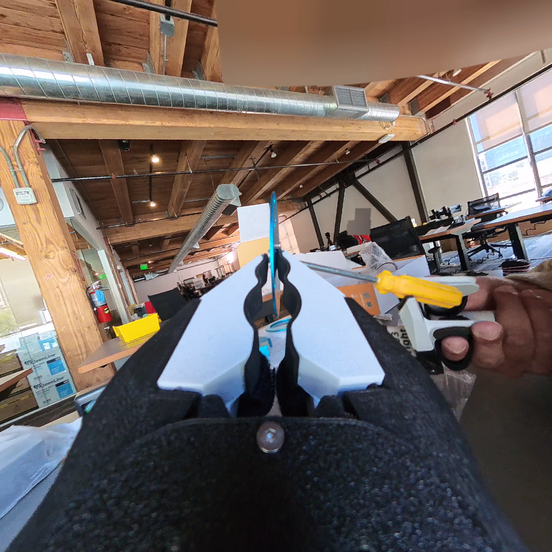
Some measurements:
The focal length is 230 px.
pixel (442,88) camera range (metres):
4.5
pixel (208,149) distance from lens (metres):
4.5
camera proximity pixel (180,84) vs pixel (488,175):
pixel (180,84)
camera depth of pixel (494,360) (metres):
0.2
